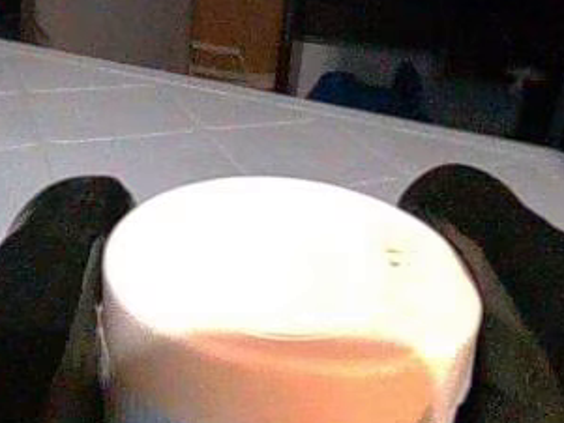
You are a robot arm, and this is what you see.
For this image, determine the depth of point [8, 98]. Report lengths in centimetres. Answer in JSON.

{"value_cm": 54}

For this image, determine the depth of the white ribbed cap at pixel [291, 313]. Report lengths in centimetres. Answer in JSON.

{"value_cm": 7}

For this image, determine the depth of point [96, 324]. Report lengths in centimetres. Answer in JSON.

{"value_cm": 7}

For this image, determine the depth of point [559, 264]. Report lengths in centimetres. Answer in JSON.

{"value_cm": 8}

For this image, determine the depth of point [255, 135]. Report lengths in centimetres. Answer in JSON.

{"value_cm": 54}

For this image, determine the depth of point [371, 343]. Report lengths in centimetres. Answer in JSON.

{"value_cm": 7}

